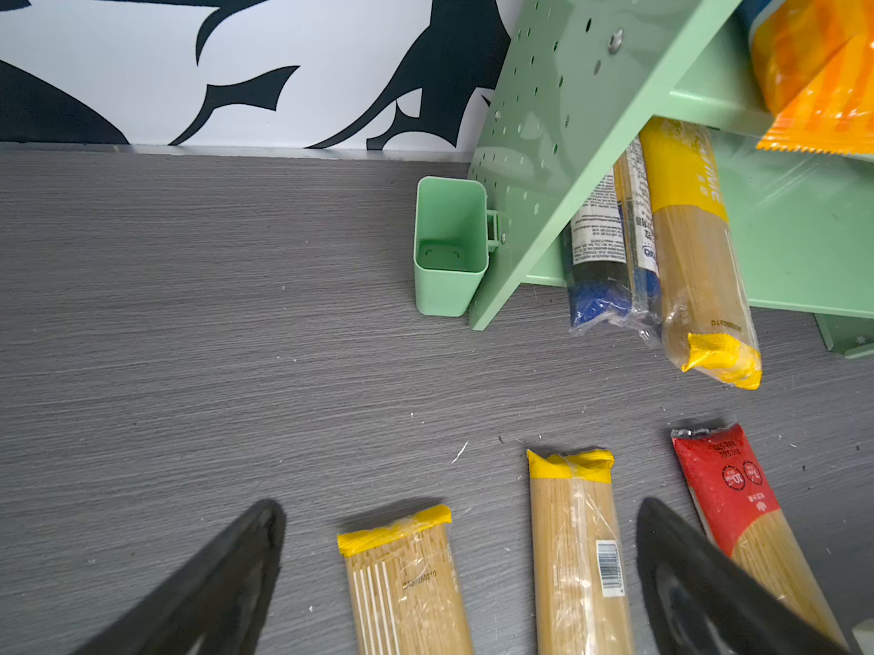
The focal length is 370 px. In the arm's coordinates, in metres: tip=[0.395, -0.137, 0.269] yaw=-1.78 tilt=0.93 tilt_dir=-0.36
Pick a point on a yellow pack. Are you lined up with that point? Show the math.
Yellow pack: at (858, 64)
Going straight down, the gripper lands at: (396, 510)
Gap right in the image ~ 0.142 m
Gap up in the image ~ 0.137 m
Image right, in the arm's axes = (cos(yaw), sin(yaw)) = (cos(-1.78), sin(-1.78)) = (-0.208, -0.978)
Image up, in the arm's axes = (-sin(yaw), cos(yaw)) = (0.978, -0.208)
Move = gap right * image right + gap up * image up = 0.142 * (-0.208, -0.978) + 0.137 * (0.978, -0.208) = (0.104, -0.167) m
New position = tip + move = (0.395, -0.137) + (0.104, -0.167) = (0.499, -0.304) m
Distance to move = sqrt(0.104**2 + (-0.167)**2) = 0.197 m
Lined up (within 0.02 m)? 0.197 >= 0.02, so no
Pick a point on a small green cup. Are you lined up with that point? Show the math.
Small green cup: at (450, 235)
Going straight down, the gripper lands at: (396, 510)
Gap right in the image ~ 0.042 m
Gap up in the image ~ 0.252 m
Image right, in the arm's axes = (cos(yaw), sin(yaw)) = (cos(-1.78), sin(-1.78)) = (-0.208, -0.978)
Image up, in the arm's axes = (-sin(yaw), cos(yaw)) = (0.978, -0.208)
Move = gap right * image right + gap up * image up = 0.042 * (-0.208, -0.978) + 0.252 * (0.978, -0.208) = (0.238, -0.093) m
New position = tip + move = (0.395, -0.137) + (0.238, -0.093) = (0.633, -0.230) m
Distance to move = sqrt(0.238**2 + (-0.093)**2) = 0.256 m
Lined up (within 0.02 m)? 0.256 >= 0.02, so no
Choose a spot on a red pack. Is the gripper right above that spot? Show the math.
Red pack: at (731, 489)
Going straight down, the gripper lands at: (396, 510)
Gap right in the image ~ 0.312 m
Gap up in the image ~ 0.012 m
Image right, in the arm's axes = (cos(yaw), sin(yaw)) = (cos(-1.78), sin(-1.78)) = (-0.208, -0.978)
Image up, in the arm's axes = (-sin(yaw), cos(yaw)) = (0.978, -0.208)
Move = gap right * image right + gap up * image up = 0.312 * (-0.208, -0.978) + 0.012 * (0.978, -0.208) = (-0.053, -0.308) m
New position = tip + move = (0.395, -0.137) + (-0.053, -0.308) = (0.342, -0.445) m
Distance to move = sqrt((-0.053)**2 + (-0.308)**2) = 0.313 m
Lined up (within 0.02 m)? 0.313 >= 0.02, so no
